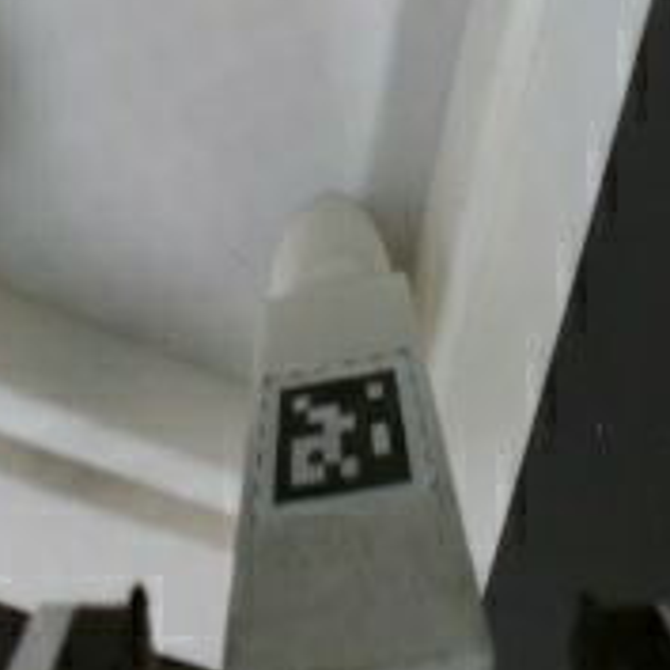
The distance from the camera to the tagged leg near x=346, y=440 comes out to 91 mm.
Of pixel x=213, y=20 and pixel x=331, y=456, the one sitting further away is pixel x=213, y=20.
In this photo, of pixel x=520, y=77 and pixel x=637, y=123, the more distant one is pixel x=637, y=123.
